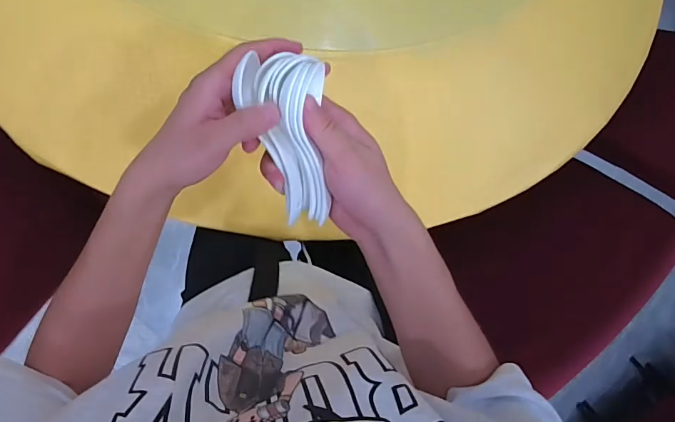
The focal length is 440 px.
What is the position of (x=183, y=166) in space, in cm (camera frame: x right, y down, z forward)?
(-10.6, -3.1, 29.0)

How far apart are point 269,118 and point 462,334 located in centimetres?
24.5

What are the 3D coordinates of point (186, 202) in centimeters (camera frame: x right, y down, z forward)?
(-21.4, -1.1, 59.8)

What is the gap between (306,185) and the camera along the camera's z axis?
1.112 feet

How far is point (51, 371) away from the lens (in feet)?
0.97

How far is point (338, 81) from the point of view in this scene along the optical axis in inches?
22.19

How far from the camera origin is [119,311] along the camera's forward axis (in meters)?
0.33

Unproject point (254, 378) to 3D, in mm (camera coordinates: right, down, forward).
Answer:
(-60, 131, 323)

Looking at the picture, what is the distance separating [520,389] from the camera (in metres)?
0.35

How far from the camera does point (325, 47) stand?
554 millimetres

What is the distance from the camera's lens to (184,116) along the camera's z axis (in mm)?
293

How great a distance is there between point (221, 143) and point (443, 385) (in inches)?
11.25

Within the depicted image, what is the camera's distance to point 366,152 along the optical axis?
1.031ft

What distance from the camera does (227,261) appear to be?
634 millimetres
